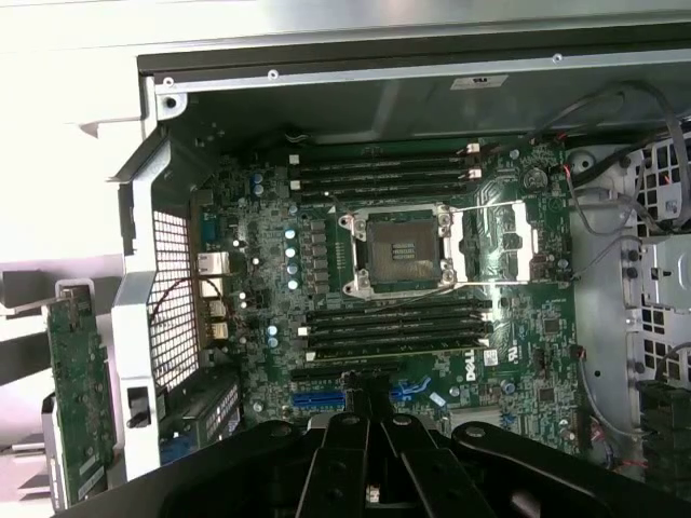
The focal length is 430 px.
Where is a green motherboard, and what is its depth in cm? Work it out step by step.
Location: (432, 314)
Edges: (206, 311), (572, 292)
Apparent size = sqrt((572 - 206)**2 + (311 - 292)**2) = 366 px
True size ~ 30.1 cm
Distance from the camera = focal length * true size / apparent size = 430 * 30.1 / 366 = 35.4 cm
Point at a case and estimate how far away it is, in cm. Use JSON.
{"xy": [136, 313], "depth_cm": 20.1}
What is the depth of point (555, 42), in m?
0.203
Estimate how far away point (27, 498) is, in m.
0.348
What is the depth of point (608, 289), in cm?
37.2
